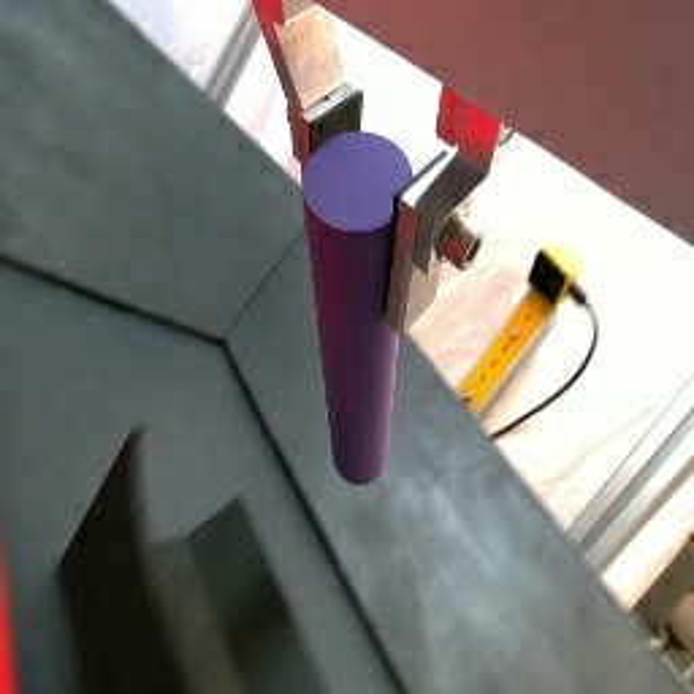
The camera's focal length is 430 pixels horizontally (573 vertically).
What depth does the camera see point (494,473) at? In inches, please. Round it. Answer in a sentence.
In camera coordinates, point (494,473) has a depth of 17 inches.
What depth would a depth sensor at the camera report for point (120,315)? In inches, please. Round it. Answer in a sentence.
From the viewpoint of this photo, point (120,315) is 16 inches away.
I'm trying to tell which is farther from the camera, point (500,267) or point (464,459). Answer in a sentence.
Ranking point (500,267) and point (464,459) by depth, the farther comes out as point (500,267).
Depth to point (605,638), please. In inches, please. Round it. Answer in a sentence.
Seen from the camera, point (605,638) lies at a depth of 14 inches.
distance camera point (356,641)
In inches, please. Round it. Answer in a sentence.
Point (356,641) appears at a camera distance of 14 inches.
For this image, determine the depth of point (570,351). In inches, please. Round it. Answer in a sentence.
The distance between the camera and point (570,351) comes out to 21 inches.
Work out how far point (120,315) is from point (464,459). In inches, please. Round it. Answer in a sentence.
The straight-line distance between point (120,315) and point (464,459) is 14 inches.
